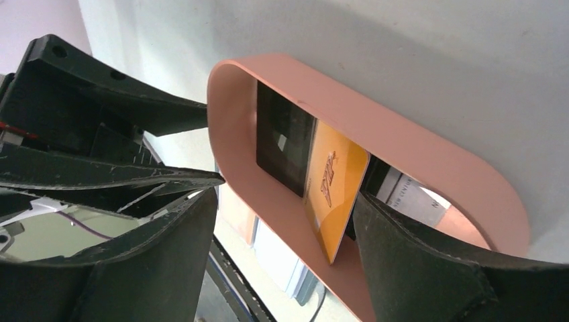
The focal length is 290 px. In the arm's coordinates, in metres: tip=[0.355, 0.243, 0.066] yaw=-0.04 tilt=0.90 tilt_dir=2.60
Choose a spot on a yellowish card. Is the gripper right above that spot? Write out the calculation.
Yellowish card: at (338, 160)
Where the gripper would land: (325, 171)
Error right in the image: about 0.010 m
Error up in the image: about 0.011 m
Image right, in the arm's axes = (cos(yaw), sin(yaw)) = (cos(-0.04), sin(-0.04)) = (0.999, -0.040)
Image up, in the arm's axes = (-sin(yaw), cos(yaw)) = (0.040, 0.999)
Move = error right * image right + error up * image up = 0.010 * (0.999, -0.040) + 0.011 * (0.040, 0.999) = (0.010, 0.011) m
Target = tip + move = (0.355, 0.243) + (0.010, 0.011) = (0.365, 0.254) m
Distance to move = sqrt(0.010^2 + 0.011^2) = 0.015 m
Lined up (within 0.02 m)? 0.015 < 0.02, so yes
